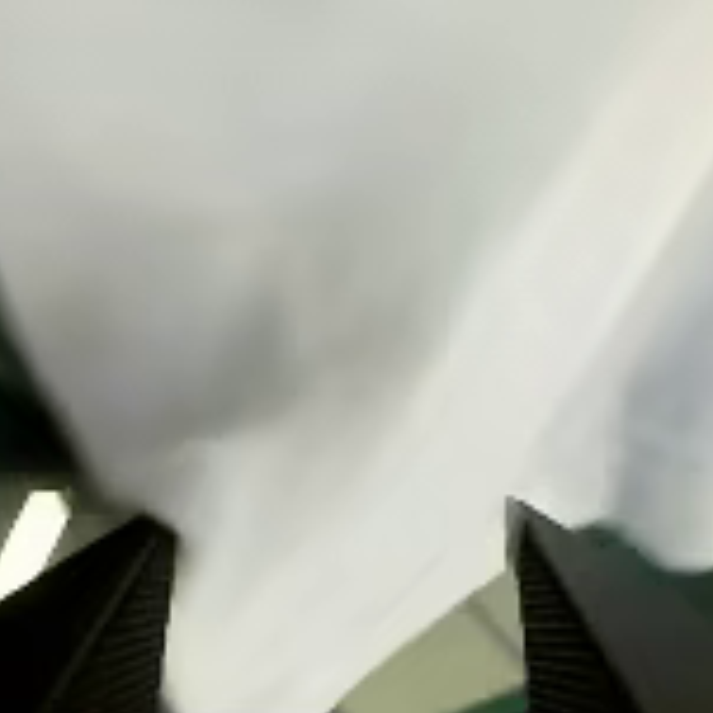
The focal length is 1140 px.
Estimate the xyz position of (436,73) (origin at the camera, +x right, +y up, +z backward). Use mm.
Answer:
(11, 39, -156)

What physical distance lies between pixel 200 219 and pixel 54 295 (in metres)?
0.021

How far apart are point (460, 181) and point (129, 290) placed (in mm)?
56

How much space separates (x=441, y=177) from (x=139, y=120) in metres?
0.055

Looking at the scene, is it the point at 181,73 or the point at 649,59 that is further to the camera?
the point at 649,59

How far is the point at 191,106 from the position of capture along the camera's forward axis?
135 mm

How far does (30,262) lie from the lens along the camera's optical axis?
13.5 cm

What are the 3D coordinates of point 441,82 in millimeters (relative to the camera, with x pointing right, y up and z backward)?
(12, 38, -157)

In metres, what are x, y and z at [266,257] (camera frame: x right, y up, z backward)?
(-0.013, 0.014, -0.159)

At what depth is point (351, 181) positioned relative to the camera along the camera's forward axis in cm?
16.0

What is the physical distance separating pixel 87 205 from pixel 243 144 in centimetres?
2.2

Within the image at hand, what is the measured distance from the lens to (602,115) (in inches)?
7.28

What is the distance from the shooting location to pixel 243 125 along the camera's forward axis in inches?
5.56

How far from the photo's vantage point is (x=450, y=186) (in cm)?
17.3

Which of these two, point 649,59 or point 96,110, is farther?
point 649,59

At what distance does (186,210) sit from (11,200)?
24 millimetres

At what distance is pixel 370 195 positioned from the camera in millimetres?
164

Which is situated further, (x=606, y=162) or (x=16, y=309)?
(x=606, y=162)

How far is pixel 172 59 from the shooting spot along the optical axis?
12.9 centimetres

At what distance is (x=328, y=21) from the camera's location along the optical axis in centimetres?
13.9
